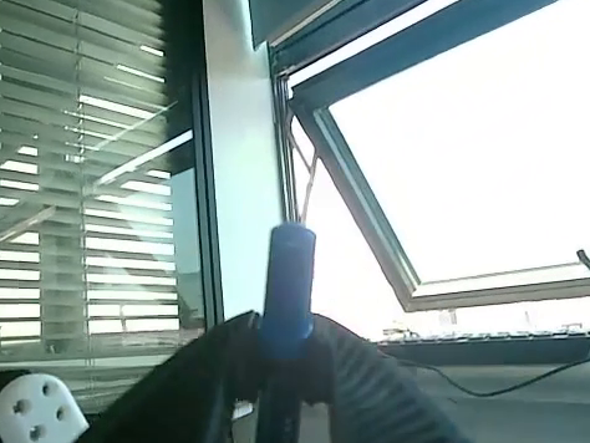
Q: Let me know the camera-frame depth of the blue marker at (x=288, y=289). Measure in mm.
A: approx. 121 mm
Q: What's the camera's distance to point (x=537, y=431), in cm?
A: approx. 47 cm
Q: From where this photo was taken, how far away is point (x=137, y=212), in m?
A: approx. 0.85 m
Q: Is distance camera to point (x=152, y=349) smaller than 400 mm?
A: no
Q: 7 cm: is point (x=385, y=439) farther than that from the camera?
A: yes
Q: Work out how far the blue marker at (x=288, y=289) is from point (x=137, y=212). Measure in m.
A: approx. 0.76 m
